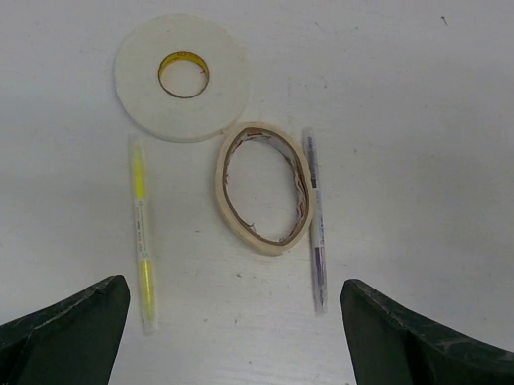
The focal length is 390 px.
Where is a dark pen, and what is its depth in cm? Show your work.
Location: (315, 219)
Edges: (309, 129), (322, 314)
Apparent span = √((322 − 309)² + (314 − 129)²) = 185 px
True span ≈ 15.4 cm
Distance from the camera = focal length × true span / apparent span = 390 × 15.4 / 185 = 32.5 cm
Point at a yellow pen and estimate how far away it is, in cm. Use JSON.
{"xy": [140, 234], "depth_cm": 29.9}
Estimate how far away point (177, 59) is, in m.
0.323
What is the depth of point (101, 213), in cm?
30.0
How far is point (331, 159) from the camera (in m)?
0.330
